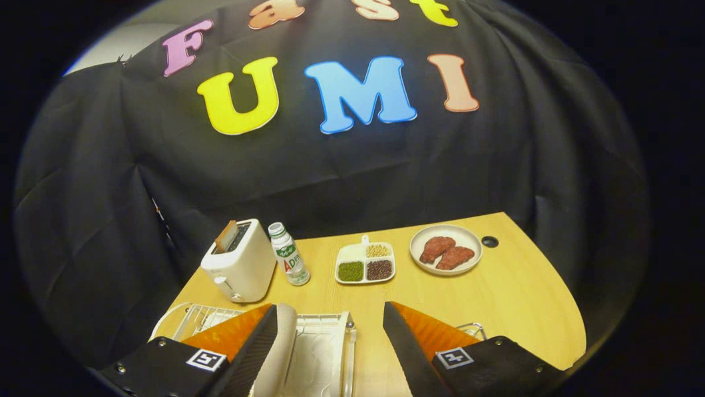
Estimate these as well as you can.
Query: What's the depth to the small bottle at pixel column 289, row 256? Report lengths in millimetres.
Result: 465
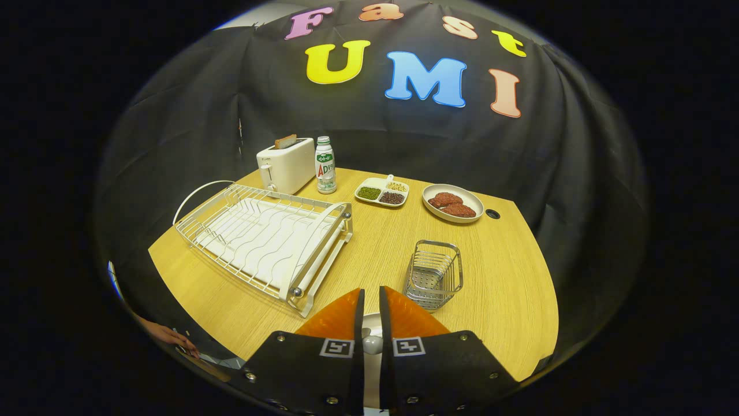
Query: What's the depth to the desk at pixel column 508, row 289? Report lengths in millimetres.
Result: 286
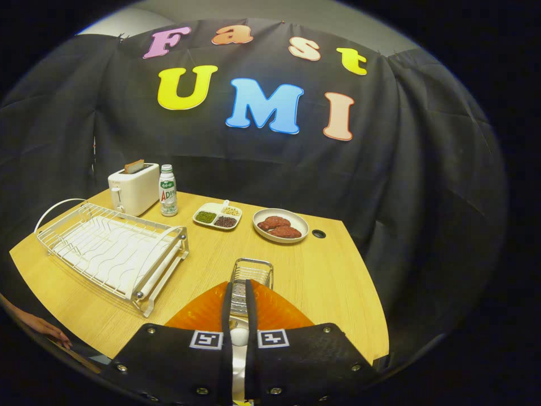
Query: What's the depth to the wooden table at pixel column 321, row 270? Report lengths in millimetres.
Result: 461
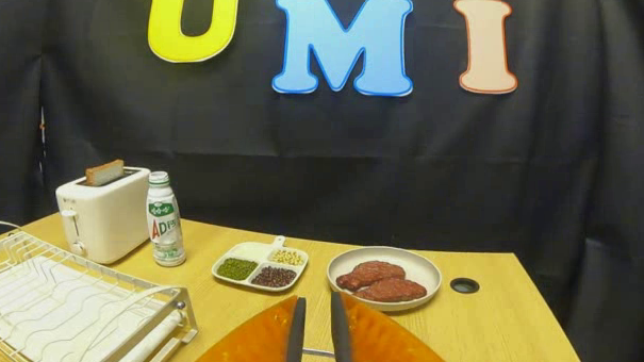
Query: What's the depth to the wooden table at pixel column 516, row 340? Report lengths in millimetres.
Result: 399
